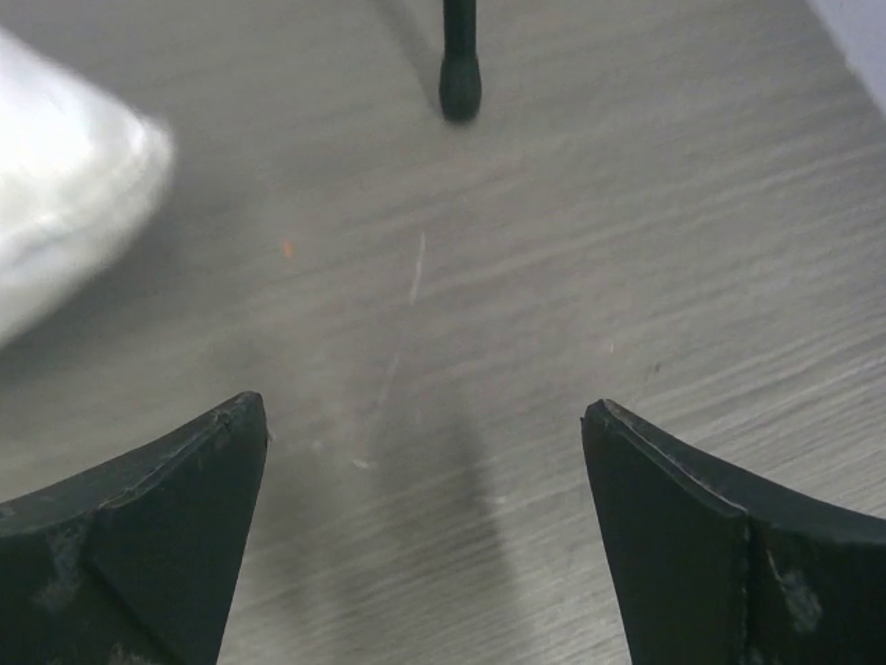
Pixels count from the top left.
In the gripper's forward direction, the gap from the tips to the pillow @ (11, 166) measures 3 cm.
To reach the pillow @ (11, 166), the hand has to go left.
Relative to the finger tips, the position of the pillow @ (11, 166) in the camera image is higher.
